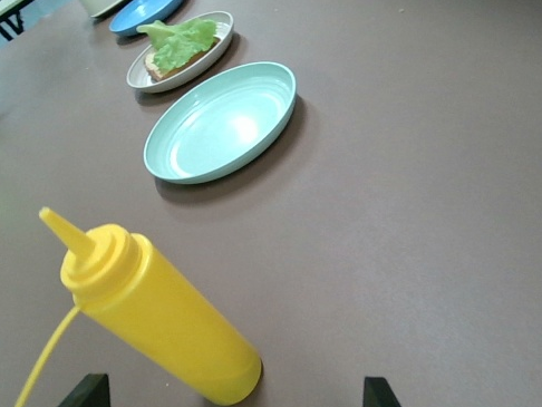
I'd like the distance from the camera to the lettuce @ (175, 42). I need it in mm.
660 mm

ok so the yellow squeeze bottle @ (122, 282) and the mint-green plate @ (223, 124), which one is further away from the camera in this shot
the mint-green plate

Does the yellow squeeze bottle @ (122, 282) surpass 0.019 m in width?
yes

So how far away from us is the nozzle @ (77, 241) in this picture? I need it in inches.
8 in

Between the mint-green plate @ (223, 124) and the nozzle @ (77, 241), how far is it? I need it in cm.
35 cm

